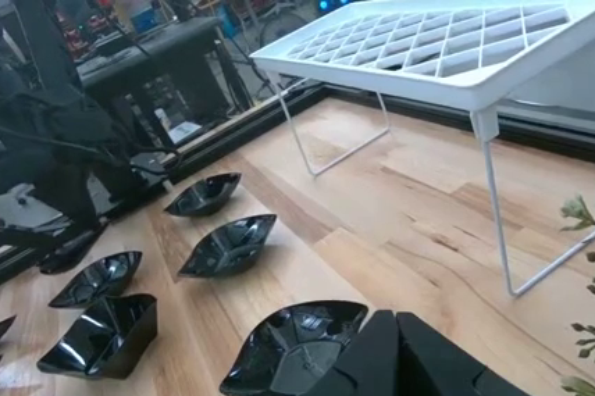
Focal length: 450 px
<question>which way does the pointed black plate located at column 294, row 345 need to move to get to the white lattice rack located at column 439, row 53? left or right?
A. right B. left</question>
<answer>A</answer>
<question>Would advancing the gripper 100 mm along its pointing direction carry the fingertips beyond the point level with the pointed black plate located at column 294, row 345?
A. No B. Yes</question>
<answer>A</answer>
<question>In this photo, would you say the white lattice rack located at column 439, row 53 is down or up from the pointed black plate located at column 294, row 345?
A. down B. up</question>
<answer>B</answer>
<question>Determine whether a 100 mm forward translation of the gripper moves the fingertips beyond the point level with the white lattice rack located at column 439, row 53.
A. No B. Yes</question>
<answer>A</answer>
